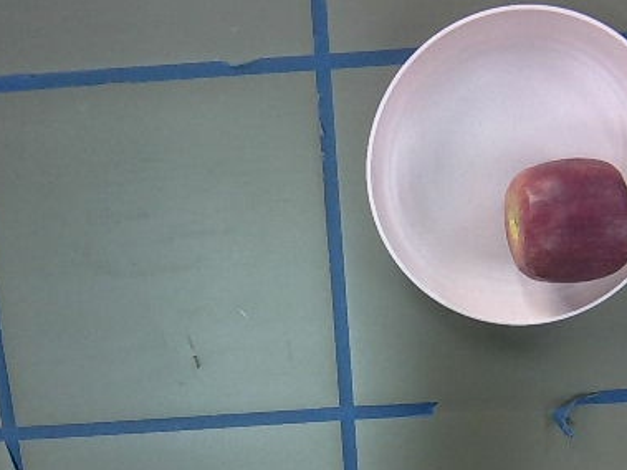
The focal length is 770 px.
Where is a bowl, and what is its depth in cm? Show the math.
Pixel: (520, 85)
Opposite edges: (524, 5), (524, 323)
Apparent span = 323 - 5 = 318 px
True span ~ 19.6 cm
Depth = focal length * true span / apparent span = 770 * 19.6 / 318 = 47.5 cm
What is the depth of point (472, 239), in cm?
51.1
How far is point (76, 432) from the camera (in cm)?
54.3
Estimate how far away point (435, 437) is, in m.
0.544
